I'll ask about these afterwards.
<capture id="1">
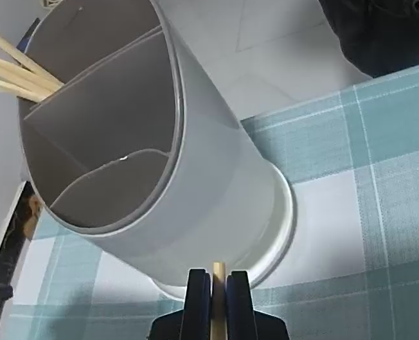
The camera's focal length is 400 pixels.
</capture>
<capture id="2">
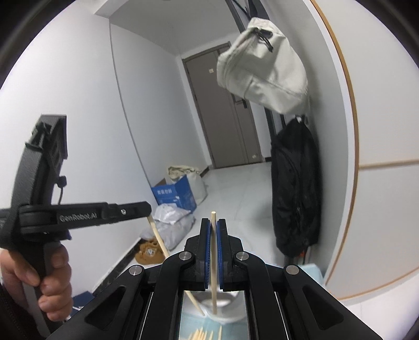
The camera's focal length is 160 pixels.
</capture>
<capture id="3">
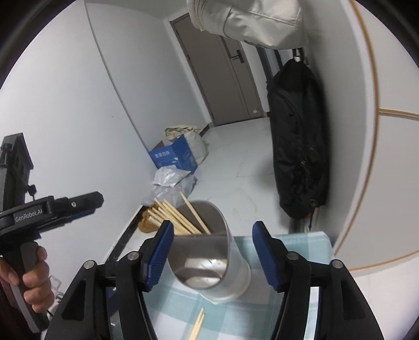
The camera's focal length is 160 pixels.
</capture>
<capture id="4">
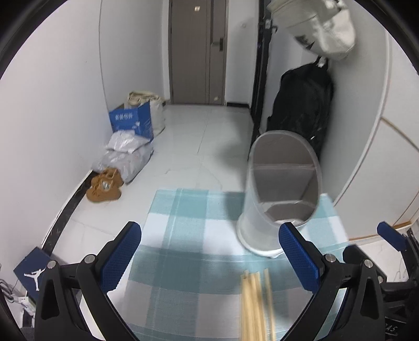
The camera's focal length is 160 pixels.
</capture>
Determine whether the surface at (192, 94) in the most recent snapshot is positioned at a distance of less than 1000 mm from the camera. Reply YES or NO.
NO
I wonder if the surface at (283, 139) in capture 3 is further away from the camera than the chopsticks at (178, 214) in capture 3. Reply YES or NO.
YES
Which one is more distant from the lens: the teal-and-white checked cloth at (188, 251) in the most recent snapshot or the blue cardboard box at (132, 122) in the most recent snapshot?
the blue cardboard box
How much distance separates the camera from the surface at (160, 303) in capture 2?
45 mm
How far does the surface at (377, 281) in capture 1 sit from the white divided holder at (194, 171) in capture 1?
119 mm
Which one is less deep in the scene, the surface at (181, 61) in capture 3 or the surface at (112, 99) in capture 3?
the surface at (112, 99) in capture 3
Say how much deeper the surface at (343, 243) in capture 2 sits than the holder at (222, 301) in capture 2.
35 mm
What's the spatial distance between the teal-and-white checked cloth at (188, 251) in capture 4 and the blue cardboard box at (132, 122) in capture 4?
1183 mm
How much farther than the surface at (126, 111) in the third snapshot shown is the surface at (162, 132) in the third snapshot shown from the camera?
432 mm
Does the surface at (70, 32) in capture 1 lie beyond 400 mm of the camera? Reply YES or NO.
NO
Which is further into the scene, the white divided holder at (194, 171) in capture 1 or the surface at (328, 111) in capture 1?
the surface at (328, 111) in capture 1
